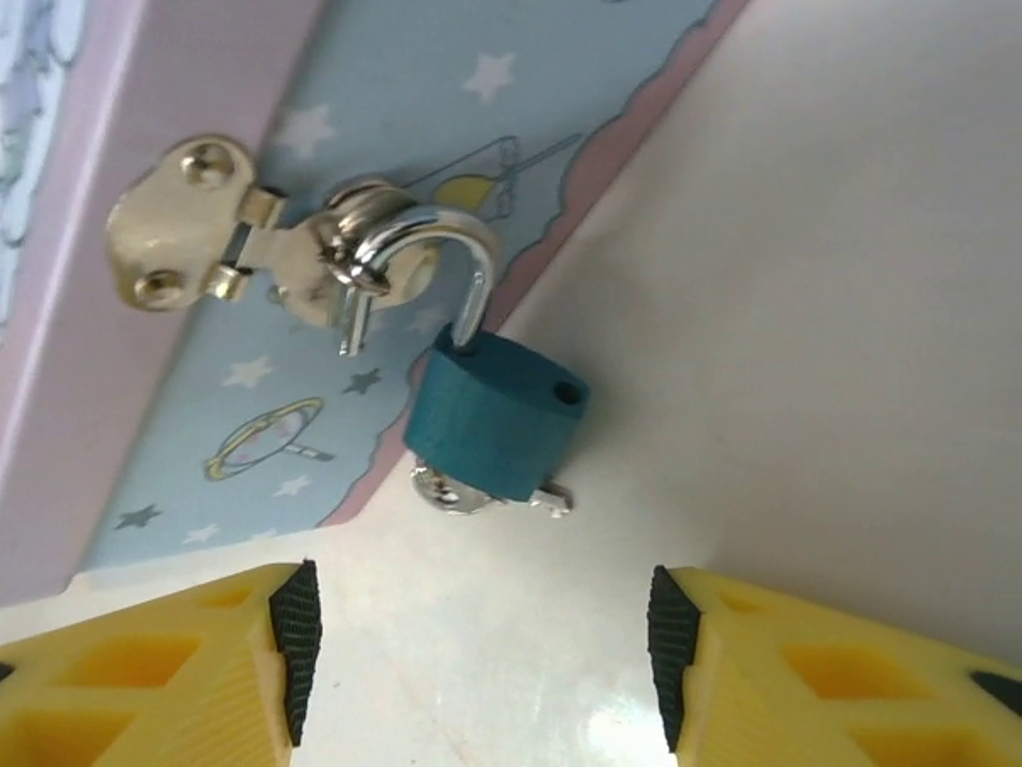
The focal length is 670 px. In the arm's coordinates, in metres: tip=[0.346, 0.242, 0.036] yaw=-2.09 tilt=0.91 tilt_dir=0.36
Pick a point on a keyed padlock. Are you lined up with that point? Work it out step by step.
Keyed padlock: at (499, 409)
Spot straight below the gripper: (582, 569)
Gap right in the image ≈ 0.000 m
Gap up in the image ≈ 0.026 m
Image right, in the arm's axes = (cos(yaw), sin(yaw)) = (cos(-2.09), sin(-2.09)) = (-0.496, -0.868)
Image up, in the arm's axes = (-sin(yaw), cos(yaw)) = (0.868, -0.496)
Move = gap right × image right + gap up × image up = 0.000 × (-0.496, -0.868) + 0.026 × (0.868, -0.496) = (0.023, -0.013) m
Goal = tip + move = (0.346, 0.242) + (0.023, -0.013) = (0.369, 0.229) m
Length of the move = √(0.023² + (-0.013)²) = 0.026 m
Lined up (within 0.02 m)? 0.026 ≥ 0.02, so no
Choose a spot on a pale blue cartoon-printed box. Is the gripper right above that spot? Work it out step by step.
Pale blue cartoon-printed box: at (491, 80)
Spot straight below the gripper: (582, 569)
Gap right in the image ≈ 0.013 m, ignoring height (the point only appears left of the landing spot because of the viewpoint)
Gap up in the image ≈ 0.066 m
Image right, in the arm's axes = (cos(yaw), sin(yaw)) = (cos(-2.09), sin(-2.09)) = (-0.496, -0.868)
Image up, in the arm's axes = (-sin(yaw), cos(yaw)) = (0.868, -0.496)
Move = gap right × image right + gap up × image up = 0.013 × (-0.496, -0.868) + 0.066 × (0.868, -0.496) = (0.051, -0.044) m
Goal = tip + move = (0.346, 0.242) + (0.051, -0.044) = (0.397, 0.198) m
Length of the move = √(0.051² + (-0.044)²) = 0.067 m
Lined up (within 0.02 m)? 0.067 ≥ 0.02, so no
